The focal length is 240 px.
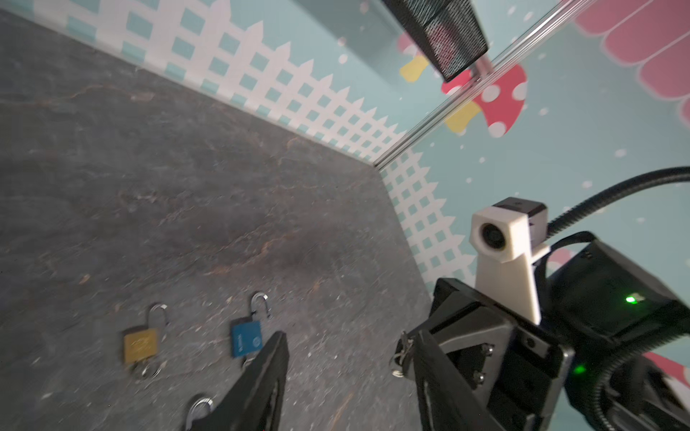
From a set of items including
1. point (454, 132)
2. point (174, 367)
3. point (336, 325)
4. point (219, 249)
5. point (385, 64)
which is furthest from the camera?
point (454, 132)

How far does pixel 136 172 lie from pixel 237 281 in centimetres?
18.9

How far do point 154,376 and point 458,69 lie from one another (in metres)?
0.61

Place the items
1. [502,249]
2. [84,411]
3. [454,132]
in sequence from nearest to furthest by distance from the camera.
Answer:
[502,249] → [84,411] → [454,132]

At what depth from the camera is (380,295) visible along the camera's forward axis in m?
0.56

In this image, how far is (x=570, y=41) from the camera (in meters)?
0.60

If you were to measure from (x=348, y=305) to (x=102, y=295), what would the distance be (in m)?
0.35

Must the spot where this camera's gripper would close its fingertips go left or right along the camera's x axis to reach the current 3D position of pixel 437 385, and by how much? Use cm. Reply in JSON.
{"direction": "right", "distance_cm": 2.7}

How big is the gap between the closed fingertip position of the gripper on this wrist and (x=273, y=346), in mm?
29

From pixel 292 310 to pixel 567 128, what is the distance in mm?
739

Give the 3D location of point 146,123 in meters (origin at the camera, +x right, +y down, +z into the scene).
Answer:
(-0.304, -0.118, 0.360)

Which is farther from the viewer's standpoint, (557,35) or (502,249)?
(557,35)

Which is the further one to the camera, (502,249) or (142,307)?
(142,307)

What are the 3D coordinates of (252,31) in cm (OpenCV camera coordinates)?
(-18.1, -30.8, 44.8)

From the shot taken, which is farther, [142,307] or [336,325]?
[336,325]

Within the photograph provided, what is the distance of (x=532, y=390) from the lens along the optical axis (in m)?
0.17

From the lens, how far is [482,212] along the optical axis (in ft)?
0.60

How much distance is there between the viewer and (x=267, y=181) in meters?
0.48

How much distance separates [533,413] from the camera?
0.16 meters

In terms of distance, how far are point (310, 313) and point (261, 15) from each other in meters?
0.50

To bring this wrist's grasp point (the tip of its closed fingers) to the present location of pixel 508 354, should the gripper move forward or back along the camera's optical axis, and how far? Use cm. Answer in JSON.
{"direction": "forward", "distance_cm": 8.4}

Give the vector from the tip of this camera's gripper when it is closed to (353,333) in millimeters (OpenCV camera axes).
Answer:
(8, 168, 355)

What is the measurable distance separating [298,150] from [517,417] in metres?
0.56

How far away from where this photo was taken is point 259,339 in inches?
12.52

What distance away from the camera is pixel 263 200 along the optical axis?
450 millimetres

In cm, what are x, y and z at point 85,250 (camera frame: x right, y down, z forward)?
(-27.6, 4.1, 25.1)

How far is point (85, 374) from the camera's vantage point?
0.705ft
